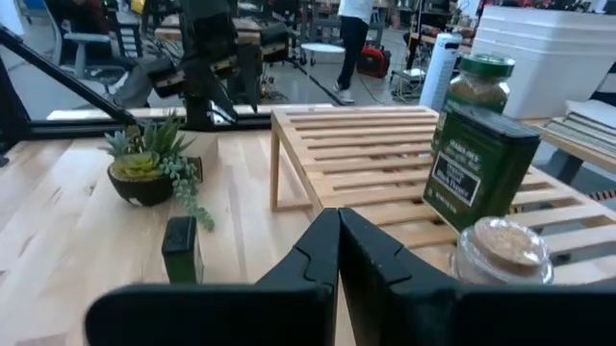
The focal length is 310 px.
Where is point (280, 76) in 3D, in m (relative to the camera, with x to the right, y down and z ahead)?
(-0.333, -1.198, 3.864)

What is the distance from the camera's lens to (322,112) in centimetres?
43.7

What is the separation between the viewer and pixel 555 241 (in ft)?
0.761

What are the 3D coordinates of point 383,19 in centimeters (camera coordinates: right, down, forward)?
(102.1, -206.3, 417.3)

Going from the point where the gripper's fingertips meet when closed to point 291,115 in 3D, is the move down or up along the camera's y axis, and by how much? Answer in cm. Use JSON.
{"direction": "up", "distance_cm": 9.5}

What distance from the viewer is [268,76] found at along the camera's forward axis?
12.036 ft

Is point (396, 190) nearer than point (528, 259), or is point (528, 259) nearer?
point (528, 259)

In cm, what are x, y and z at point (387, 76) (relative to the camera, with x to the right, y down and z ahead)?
(103.5, -125.6, 404.2)

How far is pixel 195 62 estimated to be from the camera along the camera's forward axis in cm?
35.6

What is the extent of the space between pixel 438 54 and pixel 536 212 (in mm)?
1945

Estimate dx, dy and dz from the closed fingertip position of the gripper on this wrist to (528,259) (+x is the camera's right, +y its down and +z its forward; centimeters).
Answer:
(8.3, 1.8, 2.2)

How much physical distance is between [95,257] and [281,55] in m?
0.355

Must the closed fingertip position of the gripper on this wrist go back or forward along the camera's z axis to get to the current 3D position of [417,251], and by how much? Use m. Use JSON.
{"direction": "forward", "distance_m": 0.105}

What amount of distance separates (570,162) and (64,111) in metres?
1.463

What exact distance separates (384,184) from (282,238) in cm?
21.0

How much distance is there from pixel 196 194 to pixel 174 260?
0.738ft

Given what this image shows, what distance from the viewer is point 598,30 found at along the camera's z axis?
2.956 ft

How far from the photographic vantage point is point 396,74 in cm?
367.1

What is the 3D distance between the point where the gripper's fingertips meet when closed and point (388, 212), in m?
0.148

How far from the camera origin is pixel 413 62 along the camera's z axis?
366.2 cm

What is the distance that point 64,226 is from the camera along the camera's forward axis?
1.428 ft

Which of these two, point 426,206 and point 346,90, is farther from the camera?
point 346,90

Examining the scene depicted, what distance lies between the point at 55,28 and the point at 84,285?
2331mm

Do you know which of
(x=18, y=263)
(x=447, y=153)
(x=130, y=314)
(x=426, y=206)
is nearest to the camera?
(x=130, y=314)

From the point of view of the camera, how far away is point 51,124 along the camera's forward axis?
0.665 meters

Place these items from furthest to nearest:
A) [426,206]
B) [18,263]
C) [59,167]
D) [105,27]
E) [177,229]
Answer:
[105,27], [59,167], [18,263], [177,229], [426,206]

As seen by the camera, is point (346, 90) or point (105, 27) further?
point (346, 90)
